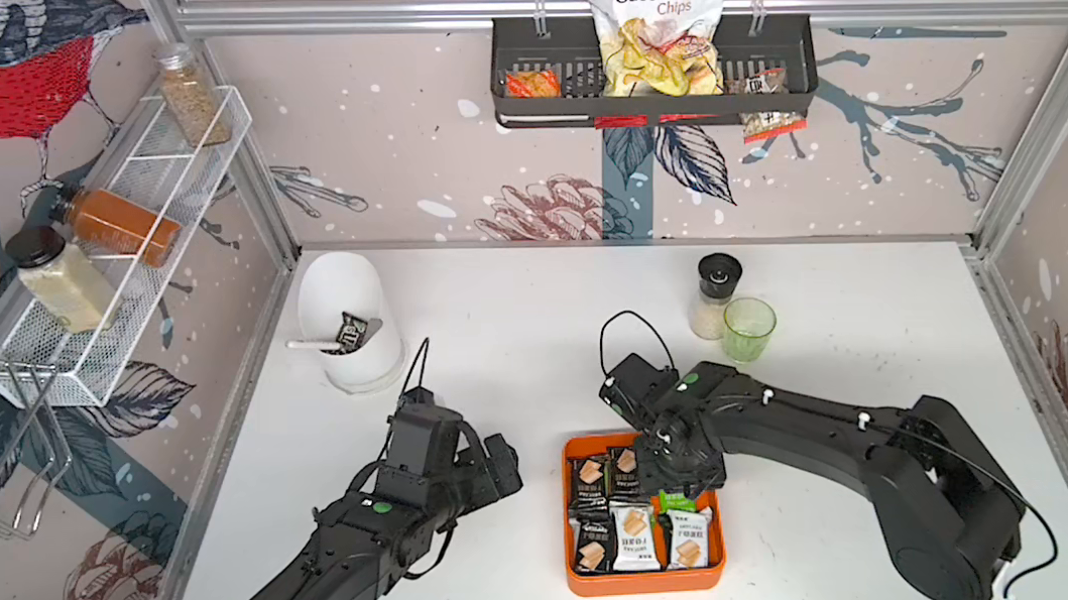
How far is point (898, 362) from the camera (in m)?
1.077
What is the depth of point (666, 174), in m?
1.196
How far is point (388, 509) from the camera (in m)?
0.632
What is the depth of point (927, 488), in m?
0.516
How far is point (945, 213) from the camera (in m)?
1.234
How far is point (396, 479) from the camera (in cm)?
66.8
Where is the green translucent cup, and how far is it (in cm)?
(748, 324), 107.3 cm
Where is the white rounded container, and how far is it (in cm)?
(343, 310), 105.9 cm
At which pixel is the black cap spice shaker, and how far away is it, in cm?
(720, 275), 103.1 cm
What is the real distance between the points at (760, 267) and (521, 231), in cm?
40.7
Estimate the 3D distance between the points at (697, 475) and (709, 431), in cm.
14.6
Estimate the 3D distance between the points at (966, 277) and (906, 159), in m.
0.216
